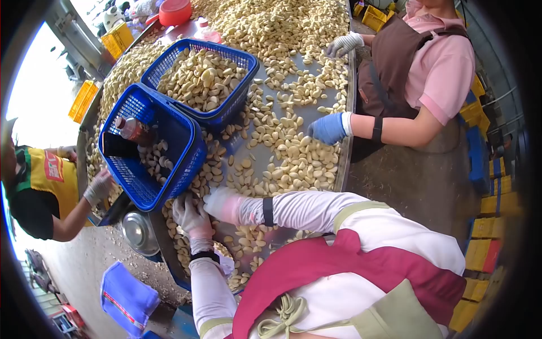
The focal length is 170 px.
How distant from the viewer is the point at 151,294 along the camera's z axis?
896mm

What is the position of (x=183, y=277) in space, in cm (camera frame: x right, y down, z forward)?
(-26.4, 35.0, 42.4)

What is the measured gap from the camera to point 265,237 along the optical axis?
18.79 inches

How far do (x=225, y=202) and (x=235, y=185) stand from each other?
10.4 cm

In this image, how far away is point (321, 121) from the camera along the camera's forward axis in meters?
0.457

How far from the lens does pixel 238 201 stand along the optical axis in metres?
0.393

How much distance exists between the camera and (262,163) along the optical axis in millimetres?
517

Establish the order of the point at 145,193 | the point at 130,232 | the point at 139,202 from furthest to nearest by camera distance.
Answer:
the point at 130,232
the point at 145,193
the point at 139,202

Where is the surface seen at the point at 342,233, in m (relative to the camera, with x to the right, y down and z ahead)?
(0.131, 0.112, 0.261)

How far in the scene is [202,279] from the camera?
32.1cm

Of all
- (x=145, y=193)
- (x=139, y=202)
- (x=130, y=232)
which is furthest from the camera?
(x=130, y=232)

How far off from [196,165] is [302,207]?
0.274 meters

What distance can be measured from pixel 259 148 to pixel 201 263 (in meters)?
0.366

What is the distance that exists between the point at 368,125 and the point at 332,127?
100mm

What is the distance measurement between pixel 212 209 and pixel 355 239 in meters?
0.322

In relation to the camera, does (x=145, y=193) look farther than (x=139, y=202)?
Yes

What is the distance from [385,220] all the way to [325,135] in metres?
0.299

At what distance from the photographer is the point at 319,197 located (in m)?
0.339

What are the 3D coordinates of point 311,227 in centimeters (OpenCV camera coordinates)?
(9.7, 12.5, 33.9)

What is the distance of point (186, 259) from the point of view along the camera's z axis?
46.2 centimetres

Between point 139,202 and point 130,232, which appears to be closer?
point 139,202

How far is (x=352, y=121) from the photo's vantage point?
39.2cm
